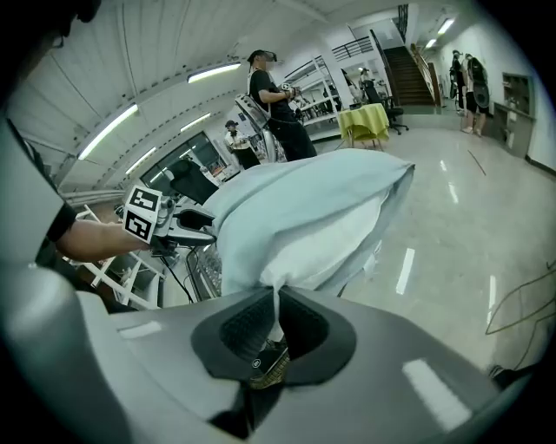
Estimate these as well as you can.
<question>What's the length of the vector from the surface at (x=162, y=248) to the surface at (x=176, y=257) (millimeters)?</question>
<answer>Approximately 2828 mm.</answer>
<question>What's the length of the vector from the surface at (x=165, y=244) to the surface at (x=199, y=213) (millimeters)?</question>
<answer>Approximately 104 mm.</answer>
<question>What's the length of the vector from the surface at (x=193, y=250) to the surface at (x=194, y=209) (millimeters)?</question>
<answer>Approximately 404 mm.</answer>
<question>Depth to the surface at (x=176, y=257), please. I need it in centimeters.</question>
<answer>Approximately 225.8 cm.</answer>
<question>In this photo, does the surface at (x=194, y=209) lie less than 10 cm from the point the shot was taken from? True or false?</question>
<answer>False.</answer>
